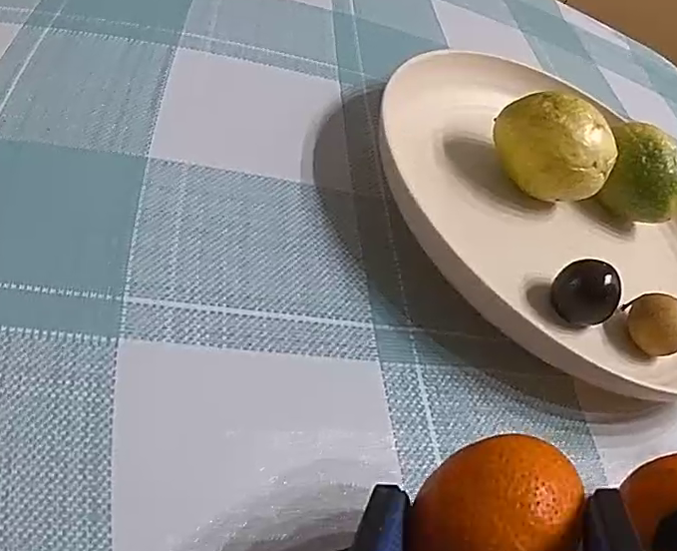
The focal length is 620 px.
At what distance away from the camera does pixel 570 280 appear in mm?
244

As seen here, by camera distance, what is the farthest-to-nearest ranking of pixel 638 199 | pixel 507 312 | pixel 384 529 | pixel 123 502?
pixel 638 199 → pixel 507 312 → pixel 123 502 → pixel 384 529

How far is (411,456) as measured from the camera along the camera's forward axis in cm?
19.0

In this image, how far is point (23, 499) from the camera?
14.2cm

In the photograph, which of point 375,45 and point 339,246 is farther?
point 375,45

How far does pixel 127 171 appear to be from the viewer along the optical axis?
0.23 m

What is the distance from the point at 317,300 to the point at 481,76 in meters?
0.19

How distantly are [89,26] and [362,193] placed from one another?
0.17 meters

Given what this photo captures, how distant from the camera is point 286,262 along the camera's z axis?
22.6cm

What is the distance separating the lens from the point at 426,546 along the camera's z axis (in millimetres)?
120

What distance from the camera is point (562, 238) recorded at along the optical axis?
29.2cm

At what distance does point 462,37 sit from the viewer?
42.2 cm

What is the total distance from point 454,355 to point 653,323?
10.0cm

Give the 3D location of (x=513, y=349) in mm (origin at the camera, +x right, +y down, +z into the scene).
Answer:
(70, 29, 237)

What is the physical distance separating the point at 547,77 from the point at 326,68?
13.7 centimetres

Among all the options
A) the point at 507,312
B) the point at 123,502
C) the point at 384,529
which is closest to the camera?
the point at 384,529

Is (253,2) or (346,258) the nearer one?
(346,258)

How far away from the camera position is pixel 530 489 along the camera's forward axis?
4.60 inches

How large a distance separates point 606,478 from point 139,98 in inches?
9.96

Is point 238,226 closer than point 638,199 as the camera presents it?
Yes

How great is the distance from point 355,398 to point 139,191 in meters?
0.11

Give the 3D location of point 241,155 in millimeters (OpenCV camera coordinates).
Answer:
(-42, -51, 256)

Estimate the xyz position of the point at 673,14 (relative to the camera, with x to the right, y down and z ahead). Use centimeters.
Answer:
(142.4, -124.3, 230.7)
